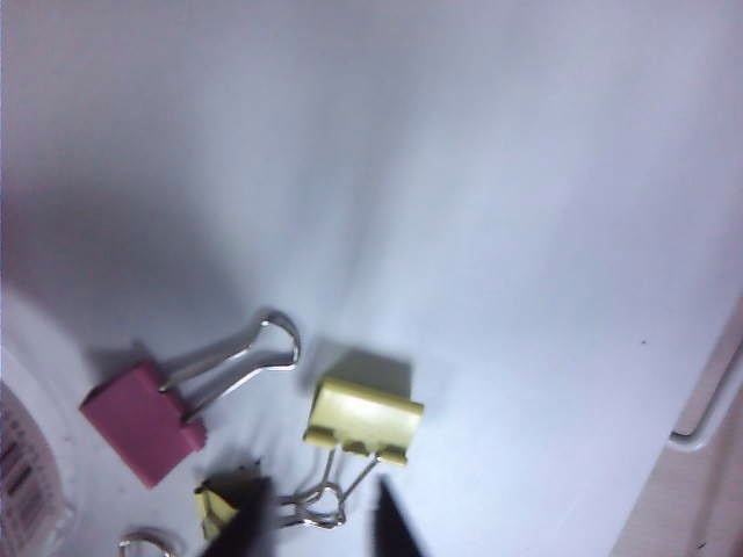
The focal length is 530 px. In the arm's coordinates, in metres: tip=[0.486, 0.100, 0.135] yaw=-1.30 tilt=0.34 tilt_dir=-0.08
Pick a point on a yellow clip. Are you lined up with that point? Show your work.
Yellow clip: at (363, 420)
Going straight down, the gripper lands at: (327, 404)
Gap right in the image ≈ 0.009 m
Gap up in the image ≈ -0.006 m
Image right, in the arm's axes = (cos(yaw), sin(yaw)) = (cos(-1.30), sin(-1.30)) = (0.267, -0.964)
Image up, in the arm's axes = (-sin(yaw), cos(yaw)) = (0.964, 0.267)
Move = gap right × image right + gap up × image up = 0.009 × (0.267, -0.964) + (-0.006) × (0.964, 0.267) = (-0.003, -0.010) m
Target = tip + move = (0.486, 0.100) + (-0.003, -0.010) = (0.483, 0.090) m
Length of the move = √((-0.003)² + (-0.010)²) = 0.010 m
Lined up (within 0.02 m)? 0.010 < 0.02, so yes
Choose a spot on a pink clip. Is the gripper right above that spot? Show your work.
Pink clip: at (145, 422)
Going straight down, the gripper lands at: (327, 404)
Gap right in the image ≈ -0.042 m
Gap up in the image ≈ -0.005 m
Image right, in the arm's axes = (cos(yaw), sin(yaw)) = (cos(-1.30), sin(-1.30)) = (0.267, -0.964)
Image up, in the arm's axes = (-sin(yaw), cos(yaw)) = (0.964, 0.267)
Move = gap right × image right + gap up × image up = -0.042 × (0.267, -0.964) + (-0.005) × (0.964, 0.267) = (-0.016, 0.039) m
Target = tip + move = (0.486, 0.100) + (-0.016, 0.039) = (0.470, 0.139) m
Length of the move = √((-0.016)² + 0.039²) = 0.042 m
Lined up (within 0.02 m)? 0.042 ≥ 0.02, so no
